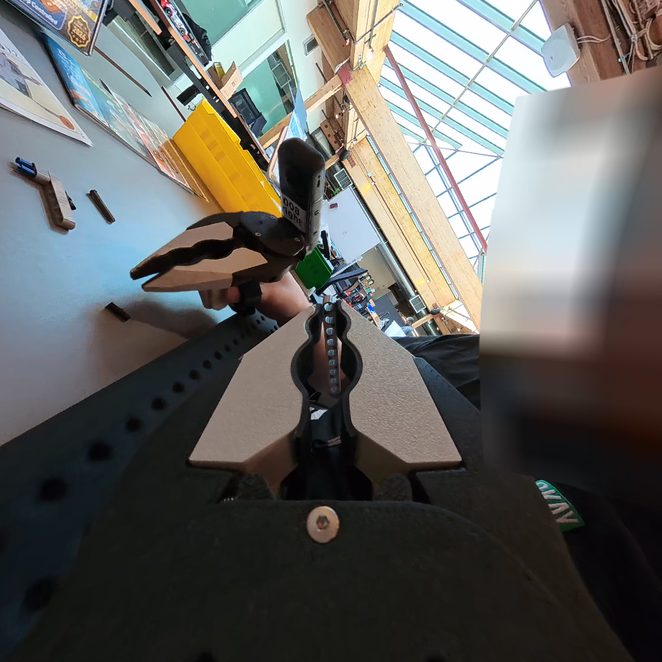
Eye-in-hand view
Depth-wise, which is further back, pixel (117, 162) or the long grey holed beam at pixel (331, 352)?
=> pixel (117, 162)
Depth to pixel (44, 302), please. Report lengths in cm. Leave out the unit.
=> 16.3
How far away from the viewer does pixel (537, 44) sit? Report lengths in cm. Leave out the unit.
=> 429.6
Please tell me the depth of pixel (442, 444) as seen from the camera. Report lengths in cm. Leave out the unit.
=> 6.8
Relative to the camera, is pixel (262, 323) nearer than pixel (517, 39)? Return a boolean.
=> true
